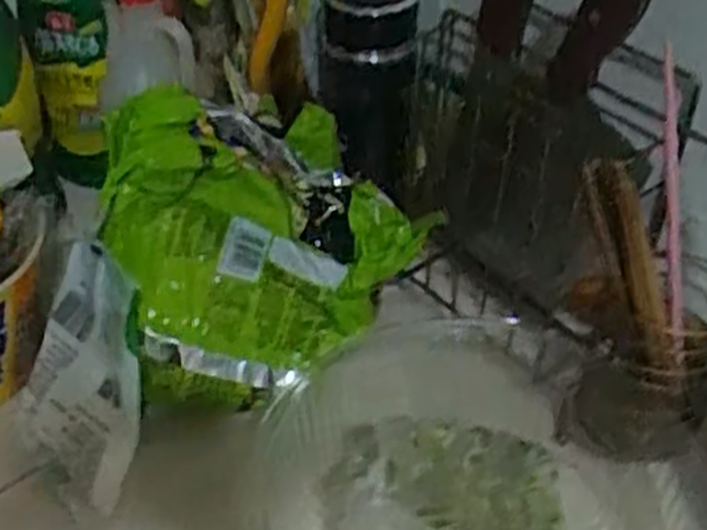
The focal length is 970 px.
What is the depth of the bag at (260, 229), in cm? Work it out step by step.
Edge pixels: (100, 217), (440, 217)
Physical size ≈ 21.1 cm
Apparent size = 440 - 100 = 340 px
Distance = focal length × physical size / apparent size = 970 × 21.1 / 340 = 60.2 cm
